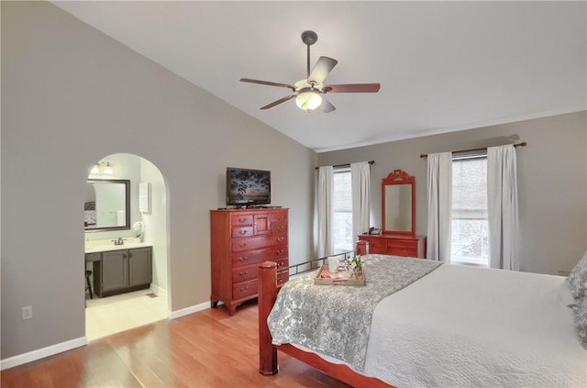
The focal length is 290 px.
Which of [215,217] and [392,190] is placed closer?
[215,217]

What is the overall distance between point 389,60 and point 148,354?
3831 millimetres

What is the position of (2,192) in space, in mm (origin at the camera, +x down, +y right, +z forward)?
(-17, -2649, 2602)

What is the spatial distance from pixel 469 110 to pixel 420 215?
67.1 inches

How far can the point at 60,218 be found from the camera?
2.93 meters

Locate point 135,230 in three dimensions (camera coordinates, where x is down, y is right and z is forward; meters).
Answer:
(0.64, -2.74, 4.96)

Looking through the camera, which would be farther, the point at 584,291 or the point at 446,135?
the point at 446,135

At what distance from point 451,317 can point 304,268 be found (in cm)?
419

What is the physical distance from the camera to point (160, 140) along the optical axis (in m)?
3.66

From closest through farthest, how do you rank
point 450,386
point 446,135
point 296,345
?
point 450,386, point 296,345, point 446,135

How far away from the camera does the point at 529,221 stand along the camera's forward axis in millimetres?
3775

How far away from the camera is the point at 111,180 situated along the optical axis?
187 inches

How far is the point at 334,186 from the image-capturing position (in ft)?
18.9

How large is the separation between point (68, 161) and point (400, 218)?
461cm

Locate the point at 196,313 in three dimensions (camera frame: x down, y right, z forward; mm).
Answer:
(1607, -1304, 3855)

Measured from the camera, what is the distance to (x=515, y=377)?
1.31 m

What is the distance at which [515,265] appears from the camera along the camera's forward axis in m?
3.75

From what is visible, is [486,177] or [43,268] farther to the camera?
[486,177]

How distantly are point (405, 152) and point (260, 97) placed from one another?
2.58 metres

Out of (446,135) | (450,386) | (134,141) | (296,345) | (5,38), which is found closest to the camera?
(450,386)

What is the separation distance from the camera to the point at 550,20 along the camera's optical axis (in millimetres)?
2297

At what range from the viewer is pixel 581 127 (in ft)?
11.4

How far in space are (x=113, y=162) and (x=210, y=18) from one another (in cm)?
324
